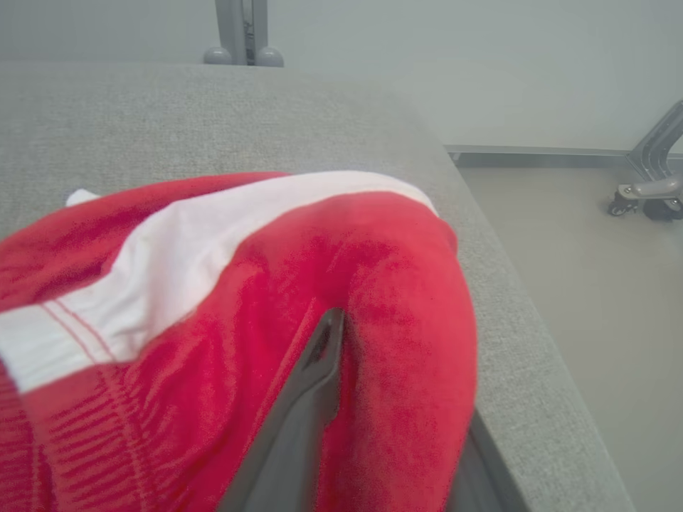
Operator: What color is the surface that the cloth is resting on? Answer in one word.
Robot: Gray
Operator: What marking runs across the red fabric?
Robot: A wide white stripe
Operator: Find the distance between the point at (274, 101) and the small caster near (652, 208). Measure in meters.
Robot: 0.829 m
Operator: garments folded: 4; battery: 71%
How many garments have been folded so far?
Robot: 4 garments
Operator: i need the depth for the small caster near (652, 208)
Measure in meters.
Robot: 0.689 m
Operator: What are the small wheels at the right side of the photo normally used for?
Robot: Rolling furniture across the floor
